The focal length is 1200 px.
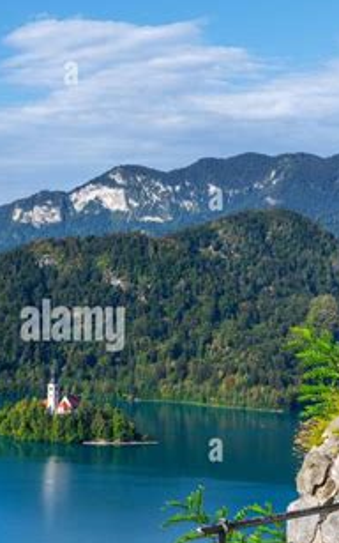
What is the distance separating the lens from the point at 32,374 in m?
62.3

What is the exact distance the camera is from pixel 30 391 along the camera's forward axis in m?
60.6

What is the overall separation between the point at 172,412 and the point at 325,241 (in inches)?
922

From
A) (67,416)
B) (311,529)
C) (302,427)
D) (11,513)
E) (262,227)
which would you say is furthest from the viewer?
(262,227)

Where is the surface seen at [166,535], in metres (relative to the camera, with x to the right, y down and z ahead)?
(-0.06, 7.78, 35.18)

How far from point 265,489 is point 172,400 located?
20.7m

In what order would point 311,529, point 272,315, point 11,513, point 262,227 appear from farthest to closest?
1. point 262,227
2. point 272,315
3. point 11,513
4. point 311,529

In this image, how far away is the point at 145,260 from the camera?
7141 cm

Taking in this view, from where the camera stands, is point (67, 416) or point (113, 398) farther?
point (113, 398)

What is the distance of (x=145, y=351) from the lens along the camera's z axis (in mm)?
64350

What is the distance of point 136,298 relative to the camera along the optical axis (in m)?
68.4

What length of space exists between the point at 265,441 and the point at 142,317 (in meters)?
19.5

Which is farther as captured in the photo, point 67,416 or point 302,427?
point 67,416

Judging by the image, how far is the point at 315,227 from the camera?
80.5 metres

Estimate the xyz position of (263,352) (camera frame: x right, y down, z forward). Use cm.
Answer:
(448, 388, 5749)

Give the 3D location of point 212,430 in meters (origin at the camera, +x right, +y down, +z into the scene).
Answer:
(1.87, 6.84, 51.62)

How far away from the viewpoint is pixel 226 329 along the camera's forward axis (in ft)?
207

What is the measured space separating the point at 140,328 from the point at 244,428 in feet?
49.5

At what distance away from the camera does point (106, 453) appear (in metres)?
49.9

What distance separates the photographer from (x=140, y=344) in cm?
6492

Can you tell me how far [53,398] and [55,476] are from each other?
9985 millimetres

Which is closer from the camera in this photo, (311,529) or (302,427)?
(311,529)

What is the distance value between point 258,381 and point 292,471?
410 inches
